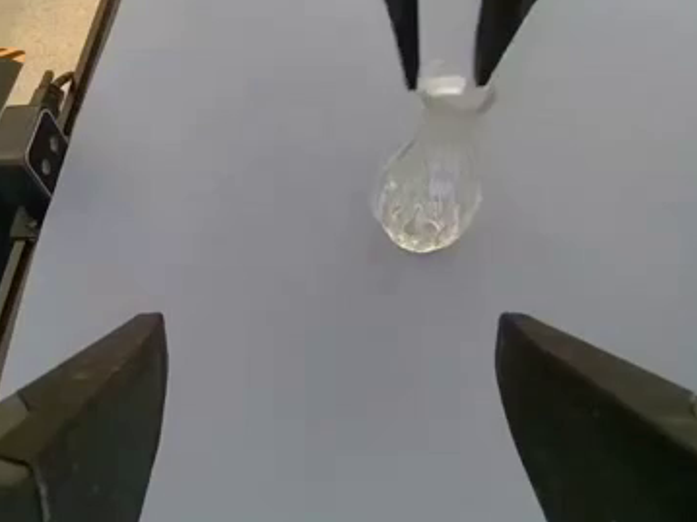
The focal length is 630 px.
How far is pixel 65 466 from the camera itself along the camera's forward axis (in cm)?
6.1

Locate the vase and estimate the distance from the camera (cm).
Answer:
(433, 200), 36.2 cm

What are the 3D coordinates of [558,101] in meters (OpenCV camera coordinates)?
(0.140, -0.108, 0.440)

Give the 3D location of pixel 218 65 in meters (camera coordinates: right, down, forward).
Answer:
(-0.094, -0.142, 0.443)

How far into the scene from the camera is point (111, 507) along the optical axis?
7.5 centimetres

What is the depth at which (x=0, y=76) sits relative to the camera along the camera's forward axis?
5.081 feet

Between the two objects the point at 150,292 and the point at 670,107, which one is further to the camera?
the point at 670,107

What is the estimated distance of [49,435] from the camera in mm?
62

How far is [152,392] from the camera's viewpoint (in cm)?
9.0

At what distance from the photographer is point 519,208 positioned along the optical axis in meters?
0.40

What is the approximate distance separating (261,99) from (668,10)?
313mm

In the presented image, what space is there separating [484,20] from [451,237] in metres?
0.13

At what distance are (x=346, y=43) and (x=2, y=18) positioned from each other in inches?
66.00

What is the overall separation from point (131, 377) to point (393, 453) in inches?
10.10

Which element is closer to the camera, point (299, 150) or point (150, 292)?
point (150, 292)

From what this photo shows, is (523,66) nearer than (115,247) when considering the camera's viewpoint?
No

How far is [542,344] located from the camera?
9.6 centimetres

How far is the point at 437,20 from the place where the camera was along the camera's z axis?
475mm
